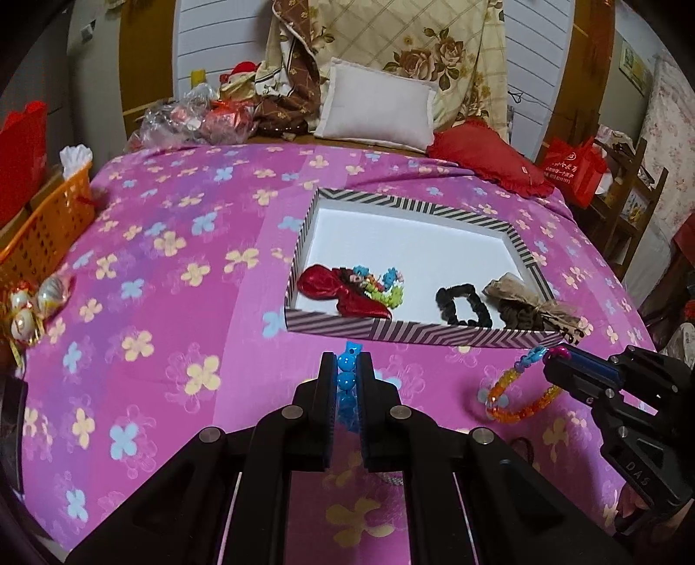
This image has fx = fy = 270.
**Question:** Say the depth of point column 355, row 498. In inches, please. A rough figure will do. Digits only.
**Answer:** 6

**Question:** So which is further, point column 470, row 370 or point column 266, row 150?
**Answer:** point column 266, row 150

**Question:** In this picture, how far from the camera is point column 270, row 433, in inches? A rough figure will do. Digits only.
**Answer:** 3

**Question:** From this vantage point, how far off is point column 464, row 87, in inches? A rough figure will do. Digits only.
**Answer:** 28

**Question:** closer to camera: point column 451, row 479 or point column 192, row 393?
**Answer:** point column 451, row 479

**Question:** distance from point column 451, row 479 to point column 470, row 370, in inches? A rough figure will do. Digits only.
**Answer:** 8

